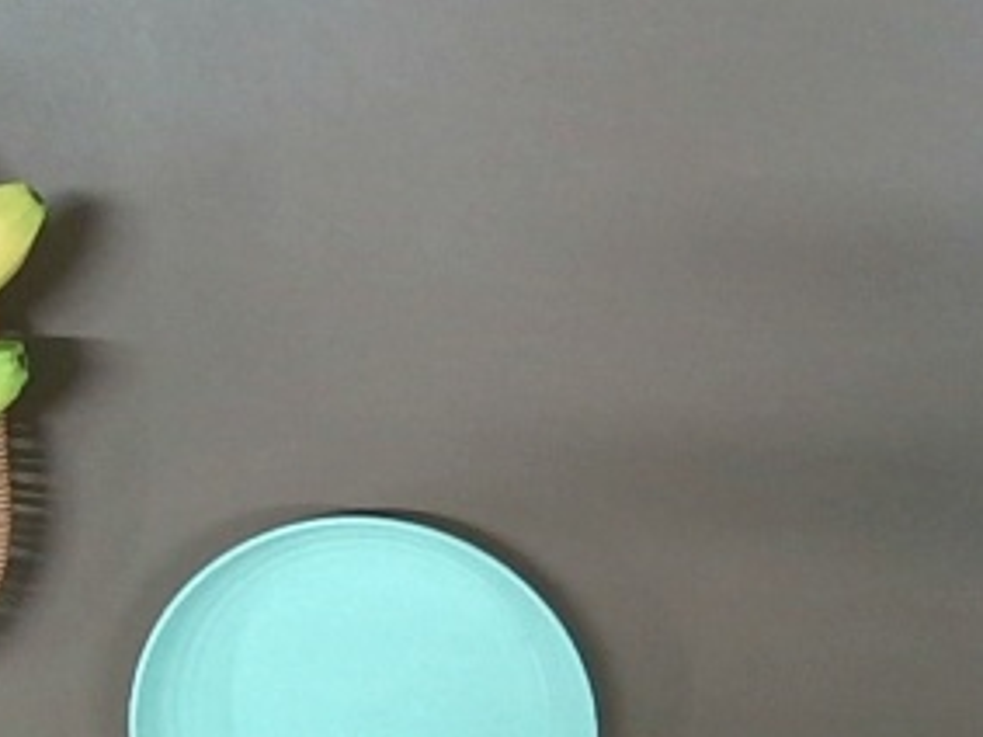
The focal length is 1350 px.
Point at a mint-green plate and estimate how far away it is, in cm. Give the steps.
Location: (366, 728)
Opposite edges: (130, 731), (595, 731)
Size in pixels = 595 - 130 = 465 px
Actual size ≈ 20.0 cm
Depth = focal length · actual size / size in pixels = 1350 · 20.0 / 465 = 58.1 cm
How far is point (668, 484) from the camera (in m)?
0.567
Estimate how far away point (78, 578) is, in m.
0.584
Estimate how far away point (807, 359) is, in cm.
55.5
